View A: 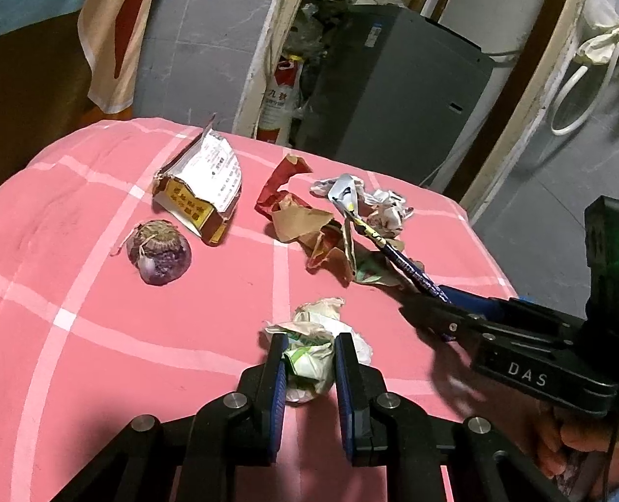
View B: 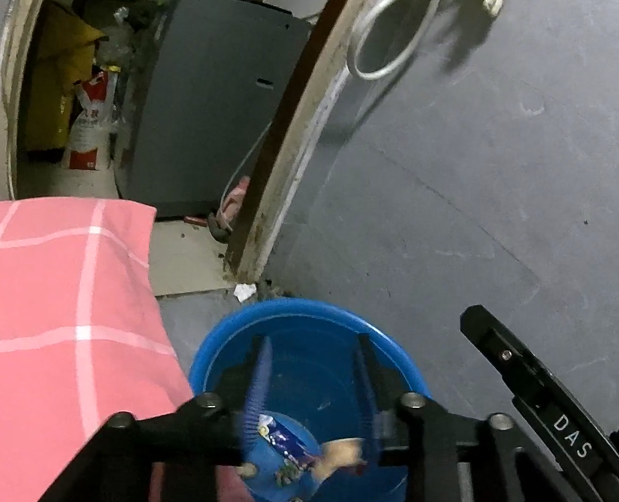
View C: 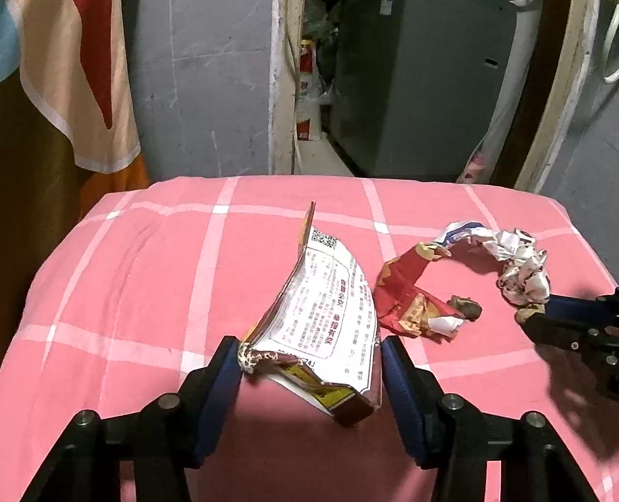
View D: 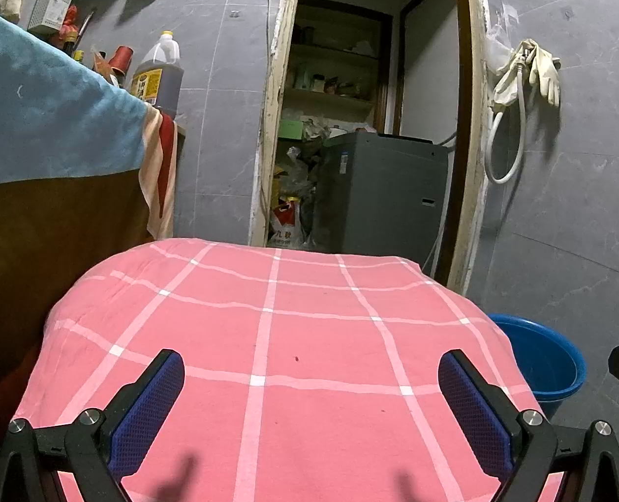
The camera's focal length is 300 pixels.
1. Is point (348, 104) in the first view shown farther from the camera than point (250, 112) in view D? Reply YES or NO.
YES
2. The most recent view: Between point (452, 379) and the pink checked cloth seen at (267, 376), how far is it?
roughly 0.130 m
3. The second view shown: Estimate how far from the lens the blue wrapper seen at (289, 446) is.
roughly 0.438 m
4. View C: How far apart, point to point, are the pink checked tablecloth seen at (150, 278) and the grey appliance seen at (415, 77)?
roughly 0.947 m
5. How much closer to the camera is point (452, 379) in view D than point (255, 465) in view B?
0.297 m
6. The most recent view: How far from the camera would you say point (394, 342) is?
roughly 0.248 m
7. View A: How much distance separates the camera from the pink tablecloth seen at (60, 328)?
roughly 0.096 m
